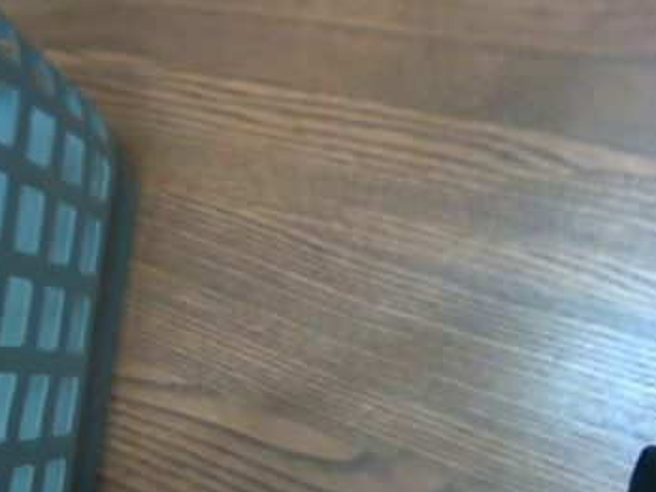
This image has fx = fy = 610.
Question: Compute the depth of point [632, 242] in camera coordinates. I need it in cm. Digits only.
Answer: 26.6

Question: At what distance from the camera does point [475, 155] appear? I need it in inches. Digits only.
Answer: 11.5

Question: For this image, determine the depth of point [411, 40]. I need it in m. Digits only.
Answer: 0.316

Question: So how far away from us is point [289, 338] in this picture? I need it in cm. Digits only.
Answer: 29.6

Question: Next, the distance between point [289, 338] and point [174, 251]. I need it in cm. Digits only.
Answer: 8.1

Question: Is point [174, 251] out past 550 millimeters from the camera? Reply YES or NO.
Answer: NO

